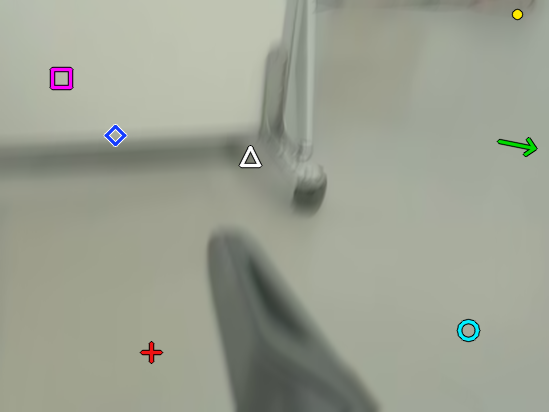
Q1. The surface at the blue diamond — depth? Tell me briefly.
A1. Estimated at 1130mm.

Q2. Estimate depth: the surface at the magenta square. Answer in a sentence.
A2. Its depth is about 1042mm.

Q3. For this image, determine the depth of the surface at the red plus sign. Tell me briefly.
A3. Roughly 787mm from the viewpoint.

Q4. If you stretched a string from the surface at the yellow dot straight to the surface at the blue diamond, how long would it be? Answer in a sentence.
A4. My estimate is 1636mm.

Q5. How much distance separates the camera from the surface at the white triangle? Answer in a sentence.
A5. The surface at the white triangle sits about 1286mm away.

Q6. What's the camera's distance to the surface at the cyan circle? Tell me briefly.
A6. Around 921mm.

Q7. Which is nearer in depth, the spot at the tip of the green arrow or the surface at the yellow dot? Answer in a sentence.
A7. That's the spot at the tip of the green arrow.

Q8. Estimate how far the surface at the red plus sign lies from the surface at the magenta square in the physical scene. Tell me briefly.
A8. Around 502mm.

